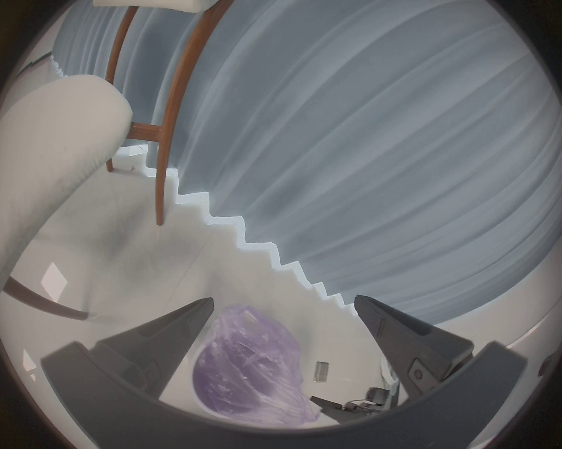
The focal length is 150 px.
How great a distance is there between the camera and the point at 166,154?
10.29 inches

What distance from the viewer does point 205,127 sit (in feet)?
1.158

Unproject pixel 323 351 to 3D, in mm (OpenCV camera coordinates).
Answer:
(234, 707, 677)

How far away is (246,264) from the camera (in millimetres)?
653

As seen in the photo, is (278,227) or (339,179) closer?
(339,179)

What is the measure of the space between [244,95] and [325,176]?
1.019 ft

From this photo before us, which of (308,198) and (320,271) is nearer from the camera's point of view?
(308,198)

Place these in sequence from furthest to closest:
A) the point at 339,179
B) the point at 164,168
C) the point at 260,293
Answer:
the point at 260,293 → the point at 339,179 → the point at 164,168

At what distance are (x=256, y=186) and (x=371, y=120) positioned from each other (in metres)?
0.398

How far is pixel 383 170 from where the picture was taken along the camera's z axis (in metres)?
0.384

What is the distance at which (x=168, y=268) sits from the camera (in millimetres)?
437

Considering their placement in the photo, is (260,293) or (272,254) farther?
(272,254)

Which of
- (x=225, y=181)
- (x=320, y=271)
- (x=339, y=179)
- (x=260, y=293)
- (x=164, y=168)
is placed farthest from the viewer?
(x=320, y=271)

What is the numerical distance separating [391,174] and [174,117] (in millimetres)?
558

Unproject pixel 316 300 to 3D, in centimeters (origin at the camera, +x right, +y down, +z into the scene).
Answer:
(20.8, 45.2, 82.5)

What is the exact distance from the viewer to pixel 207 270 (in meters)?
0.527

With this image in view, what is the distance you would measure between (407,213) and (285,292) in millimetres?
630

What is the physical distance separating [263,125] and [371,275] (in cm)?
78.9

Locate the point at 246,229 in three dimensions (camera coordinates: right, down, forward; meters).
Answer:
(-0.157, 0.024, 0.675)

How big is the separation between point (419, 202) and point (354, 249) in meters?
0.326

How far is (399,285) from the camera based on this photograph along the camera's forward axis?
693 mm

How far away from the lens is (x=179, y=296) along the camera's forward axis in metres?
0.423

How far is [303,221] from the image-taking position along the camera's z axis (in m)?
0.617
